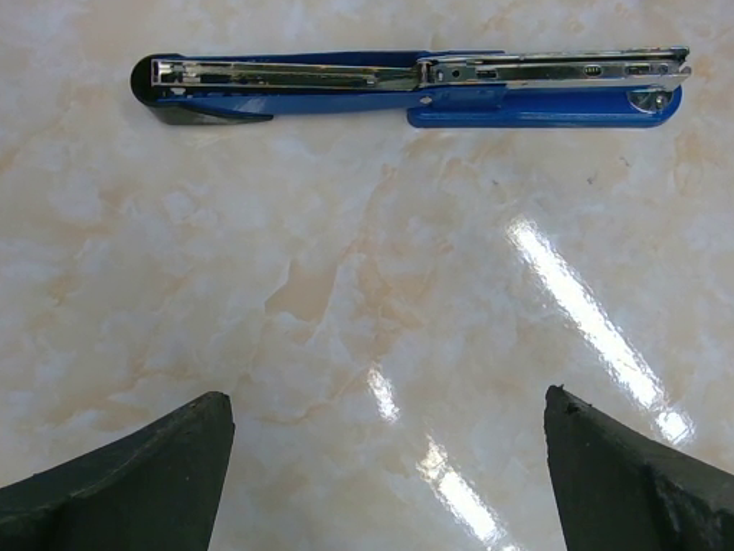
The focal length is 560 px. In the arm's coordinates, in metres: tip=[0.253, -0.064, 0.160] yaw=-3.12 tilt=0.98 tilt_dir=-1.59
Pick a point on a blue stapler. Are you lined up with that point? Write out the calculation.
Blue stapler: pixel (628, 87)
Spot straight below the gripper: (374, 401)
Gap right in the image ≈ 0.133 m
Gap up in the image ≈ 0.163 m
Image right, in the arm's axes = (cos(yaw), sin(yaw)) = (cos(-3.12), sin(-3.12)) = (-1.000, -0.022)
Image up, in the arm's axes = (-sin(yaw), cos(yaw)) = (0.022, -1.000)
Move = gap right * image right + gap up * image up = 0.133 * (-1.000, -0.022) + 0.163 * (0.022, -1.000) = (-0.129, -0.166) m
New position = tip + move = (0.253, -0.064) + (-0.129, -0.166) = (0.124, -0.230) m
Distance to move = sqrt((-0.129)^2 + (-0.166)^2) = 0.210 m
Lined up (within 0.02 m)? 0.210 >= 0.02, so no
